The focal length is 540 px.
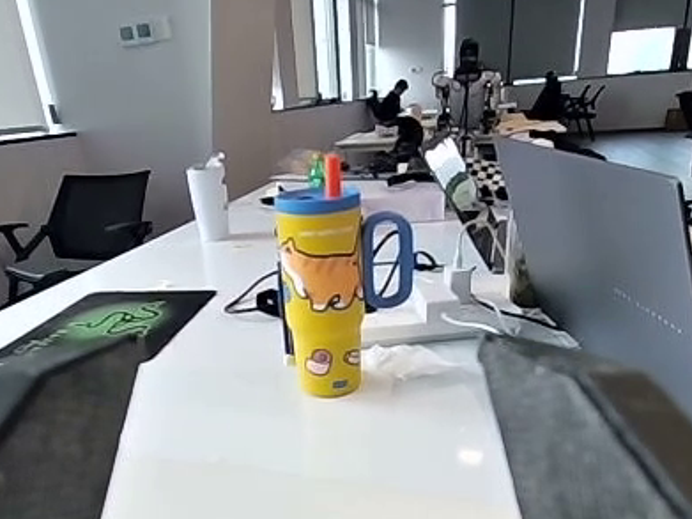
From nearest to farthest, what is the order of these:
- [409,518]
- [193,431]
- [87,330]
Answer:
[409,518], [193,431], [87,330]

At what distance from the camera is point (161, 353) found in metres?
0.669

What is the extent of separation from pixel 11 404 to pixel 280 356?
588mm

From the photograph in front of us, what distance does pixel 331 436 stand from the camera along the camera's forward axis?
0.477 meters

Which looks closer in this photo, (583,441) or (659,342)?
(583,441)

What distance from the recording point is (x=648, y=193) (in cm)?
35.6

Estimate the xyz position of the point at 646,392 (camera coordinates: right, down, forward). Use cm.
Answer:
(3.8, 1.7, 7.1)

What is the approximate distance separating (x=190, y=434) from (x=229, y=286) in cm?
45.8

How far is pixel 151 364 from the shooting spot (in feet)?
2.104

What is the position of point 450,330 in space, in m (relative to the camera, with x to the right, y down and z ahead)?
(0.122, 0.085, 0.640)

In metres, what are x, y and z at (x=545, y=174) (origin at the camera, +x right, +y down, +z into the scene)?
(0.181, -0.075, 0.527)

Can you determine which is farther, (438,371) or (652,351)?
(438,371)

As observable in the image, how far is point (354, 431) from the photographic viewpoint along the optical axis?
48.3 cm

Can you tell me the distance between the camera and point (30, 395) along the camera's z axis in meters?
0.065

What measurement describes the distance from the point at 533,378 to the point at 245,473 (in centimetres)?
39.7

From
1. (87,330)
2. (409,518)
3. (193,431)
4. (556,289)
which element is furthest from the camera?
(87,330)

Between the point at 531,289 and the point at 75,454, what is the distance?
69.5cm

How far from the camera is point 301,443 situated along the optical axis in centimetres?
46.7

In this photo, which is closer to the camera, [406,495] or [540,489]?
[540,489]

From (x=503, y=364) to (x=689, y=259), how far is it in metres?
0.302

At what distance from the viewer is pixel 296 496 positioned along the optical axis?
398 millimetres

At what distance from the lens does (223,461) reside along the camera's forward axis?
44.3 cm

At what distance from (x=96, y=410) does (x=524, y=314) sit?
2.120ft
